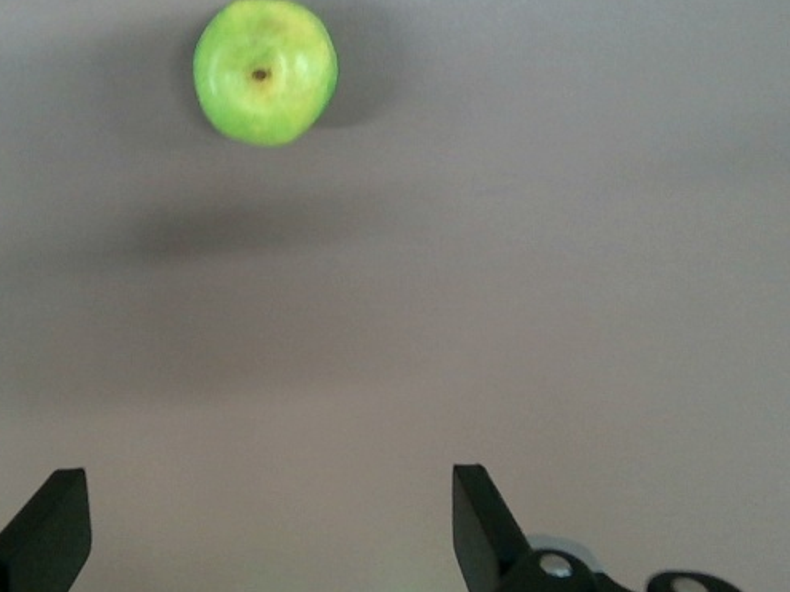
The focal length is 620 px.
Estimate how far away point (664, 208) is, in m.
0.406
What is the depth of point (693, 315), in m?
0.437
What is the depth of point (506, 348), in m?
0.457
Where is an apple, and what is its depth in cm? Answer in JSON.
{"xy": [267, 71], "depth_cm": 32.4}
